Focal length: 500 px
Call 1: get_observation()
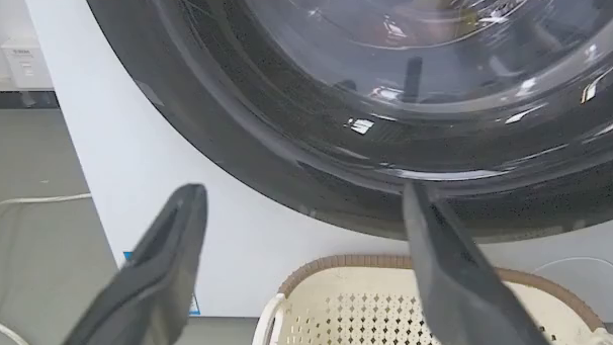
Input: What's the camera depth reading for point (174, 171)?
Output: Roughly 18.2 inches.
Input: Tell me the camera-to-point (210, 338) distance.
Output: 24.0 inches, roughly.
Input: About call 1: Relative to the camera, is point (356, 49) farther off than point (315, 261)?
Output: no
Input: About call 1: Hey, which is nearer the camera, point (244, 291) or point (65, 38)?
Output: Point (65, 38), I think.
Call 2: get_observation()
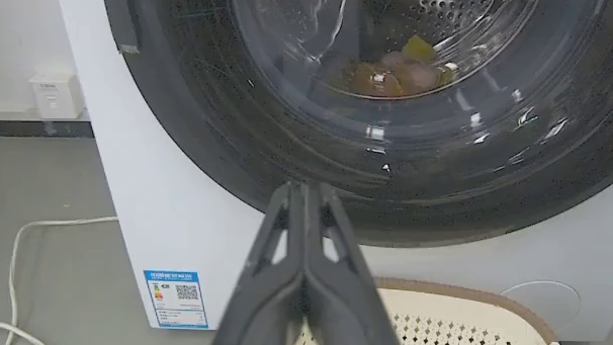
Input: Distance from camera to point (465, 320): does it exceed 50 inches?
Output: no
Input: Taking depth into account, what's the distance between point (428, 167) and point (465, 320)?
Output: roughly 8.7 inches
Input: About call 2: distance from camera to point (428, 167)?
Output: I'd say 18.3 inches.
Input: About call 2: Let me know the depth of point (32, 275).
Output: Maybe 32.0 inches.
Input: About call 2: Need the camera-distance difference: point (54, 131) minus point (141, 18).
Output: The gap is 30.2 inches.
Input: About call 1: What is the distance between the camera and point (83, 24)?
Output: It's 14.8 inches away.
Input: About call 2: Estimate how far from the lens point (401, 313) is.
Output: Somewhere near 23.4 inches.
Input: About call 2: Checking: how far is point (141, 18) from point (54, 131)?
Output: Around 35.3 inches.
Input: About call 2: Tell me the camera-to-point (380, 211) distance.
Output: 18.8 inches from the camera.
